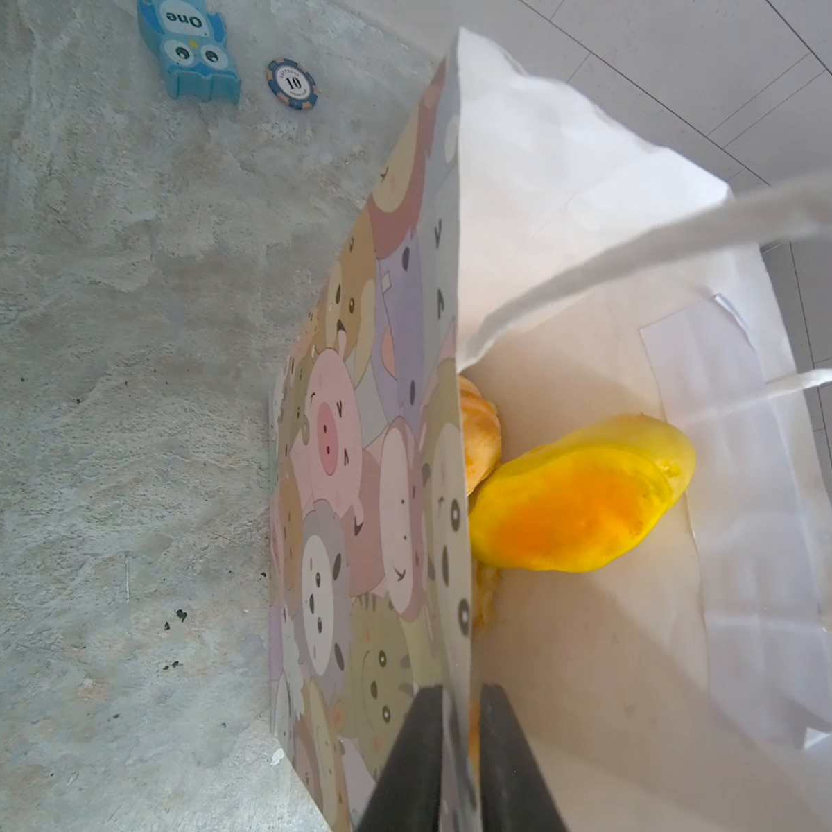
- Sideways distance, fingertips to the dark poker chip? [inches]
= left by 5.4
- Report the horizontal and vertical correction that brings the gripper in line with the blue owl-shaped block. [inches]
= left by 7.4, then up by 6.5
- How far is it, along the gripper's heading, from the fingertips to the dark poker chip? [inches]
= 15.4
